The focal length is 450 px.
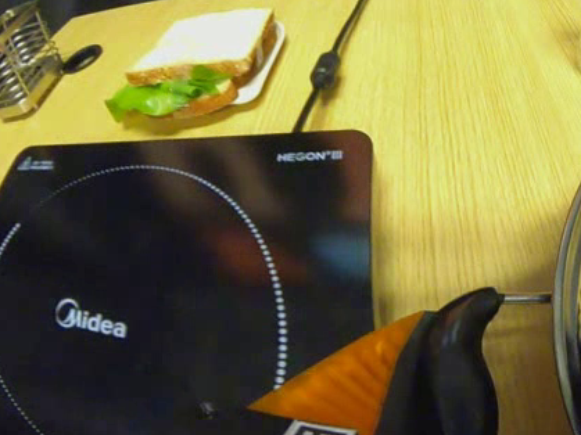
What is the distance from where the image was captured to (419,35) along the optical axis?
14.34 inches

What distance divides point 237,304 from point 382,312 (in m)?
0.07

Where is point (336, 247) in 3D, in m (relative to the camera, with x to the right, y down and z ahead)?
(0.020, 0.015, 0.203)

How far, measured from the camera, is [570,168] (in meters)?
0.23

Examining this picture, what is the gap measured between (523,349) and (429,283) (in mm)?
61

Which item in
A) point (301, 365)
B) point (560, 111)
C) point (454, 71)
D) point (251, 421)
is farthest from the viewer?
point (454, 71)

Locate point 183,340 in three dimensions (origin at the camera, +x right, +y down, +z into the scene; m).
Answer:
(-0.054, 0.063, 0.194)

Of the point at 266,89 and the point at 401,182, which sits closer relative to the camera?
the point at 401,182

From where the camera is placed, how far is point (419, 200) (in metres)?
0.25

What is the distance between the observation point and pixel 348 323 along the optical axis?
0.586ft

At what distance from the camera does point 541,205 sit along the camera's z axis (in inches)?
8.88

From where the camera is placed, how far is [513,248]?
21.6 cm

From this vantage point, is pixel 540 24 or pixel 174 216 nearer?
pixel 174 216

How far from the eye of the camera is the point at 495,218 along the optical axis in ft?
0.76

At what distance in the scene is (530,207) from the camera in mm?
227

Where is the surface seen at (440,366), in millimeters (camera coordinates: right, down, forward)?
(37, 49, 115)

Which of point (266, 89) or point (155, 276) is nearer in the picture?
point (155, 276)

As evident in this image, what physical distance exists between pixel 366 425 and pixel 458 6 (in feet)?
1.46

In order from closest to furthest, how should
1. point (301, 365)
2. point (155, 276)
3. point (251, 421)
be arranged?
point (251, 421), point (301, 365), point (155, 276)

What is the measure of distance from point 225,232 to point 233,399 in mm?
92

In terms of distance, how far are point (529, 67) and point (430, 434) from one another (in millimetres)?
326

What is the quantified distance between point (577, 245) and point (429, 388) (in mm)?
71

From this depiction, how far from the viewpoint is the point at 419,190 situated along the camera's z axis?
0.846ft
